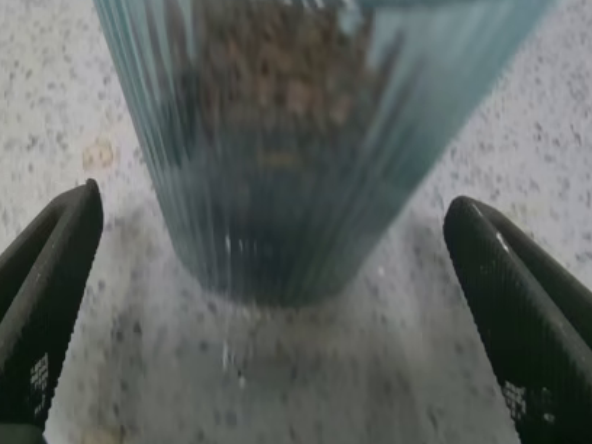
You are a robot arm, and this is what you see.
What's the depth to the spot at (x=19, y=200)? 15.5cm
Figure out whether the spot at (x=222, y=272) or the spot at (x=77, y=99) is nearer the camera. the spot at (x=222, y=272)
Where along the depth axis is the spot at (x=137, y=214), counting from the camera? 15.9cm
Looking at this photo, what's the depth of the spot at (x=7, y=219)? 15.1cm
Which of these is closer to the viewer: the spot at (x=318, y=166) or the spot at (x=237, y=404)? the spot at (x=318, y=166)
